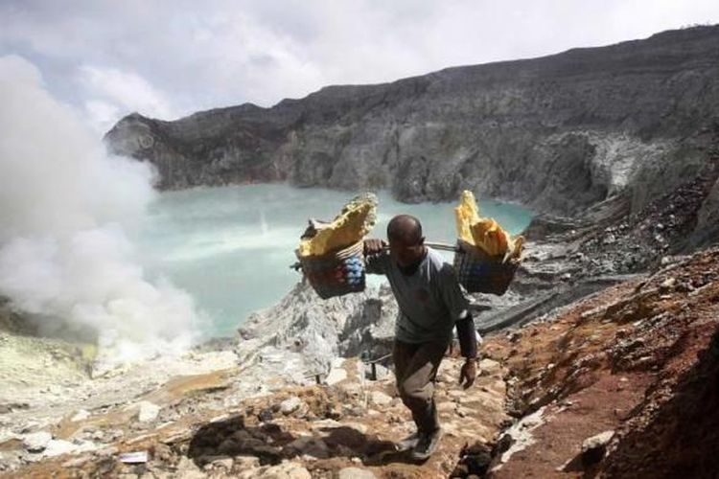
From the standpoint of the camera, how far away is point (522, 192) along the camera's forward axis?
1134 inches

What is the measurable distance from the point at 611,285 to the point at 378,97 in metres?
30.8

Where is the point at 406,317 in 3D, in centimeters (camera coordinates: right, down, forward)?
(28, 46, 367)

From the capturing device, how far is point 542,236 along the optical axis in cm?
1594

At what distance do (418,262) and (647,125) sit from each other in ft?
78.7

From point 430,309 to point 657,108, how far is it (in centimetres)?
2456

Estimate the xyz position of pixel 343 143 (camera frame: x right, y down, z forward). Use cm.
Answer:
(-99, -600, 3875)

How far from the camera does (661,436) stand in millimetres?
2432

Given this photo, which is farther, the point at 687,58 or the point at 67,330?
the point at 687,58

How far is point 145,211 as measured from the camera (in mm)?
36219

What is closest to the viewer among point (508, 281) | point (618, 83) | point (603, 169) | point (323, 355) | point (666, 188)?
point (508, 281)

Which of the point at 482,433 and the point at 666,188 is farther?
the point at 666,188

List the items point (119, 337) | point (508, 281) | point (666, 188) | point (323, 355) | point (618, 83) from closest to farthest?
point (508, 281) < point (323, 355) < point (666, 188) < point (119, 337) < point (618, 83)

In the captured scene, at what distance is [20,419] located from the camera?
34.6 ft

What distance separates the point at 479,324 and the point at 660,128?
58.7ft

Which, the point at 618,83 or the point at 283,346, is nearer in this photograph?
the point at 283,346

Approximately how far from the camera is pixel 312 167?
4009 cm

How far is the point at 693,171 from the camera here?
45.3 feet

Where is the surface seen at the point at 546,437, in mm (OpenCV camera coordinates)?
(970, 1024, 3219)

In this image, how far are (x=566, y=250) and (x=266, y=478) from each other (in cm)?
1053

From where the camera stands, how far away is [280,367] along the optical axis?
1086 centimetres

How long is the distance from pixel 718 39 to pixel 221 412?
89.5ft

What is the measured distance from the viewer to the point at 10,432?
9.41m
